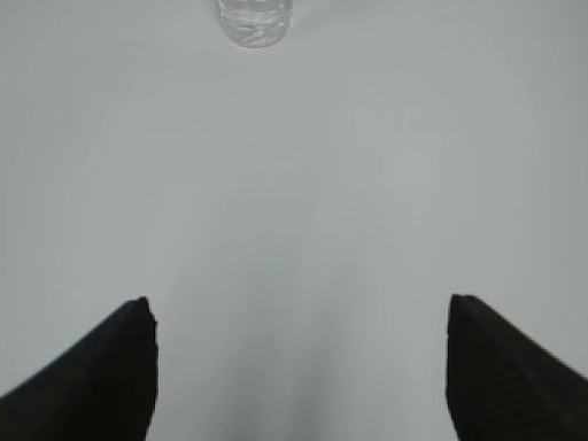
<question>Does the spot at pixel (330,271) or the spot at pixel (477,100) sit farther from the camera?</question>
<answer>spot at pixel (477,100)</answer>
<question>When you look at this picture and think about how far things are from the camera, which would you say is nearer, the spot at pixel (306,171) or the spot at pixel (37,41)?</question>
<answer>spot at pixel (306,171)</answer>
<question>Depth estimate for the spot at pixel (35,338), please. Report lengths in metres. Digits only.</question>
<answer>0.362</answer>
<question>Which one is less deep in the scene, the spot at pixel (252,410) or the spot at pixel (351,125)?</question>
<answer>spot at pixel (252,410)</answer>
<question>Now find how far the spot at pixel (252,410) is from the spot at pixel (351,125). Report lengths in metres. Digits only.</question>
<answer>0.241</answer>
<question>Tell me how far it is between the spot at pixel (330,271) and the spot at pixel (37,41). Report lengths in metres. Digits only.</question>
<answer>0.360</answer>
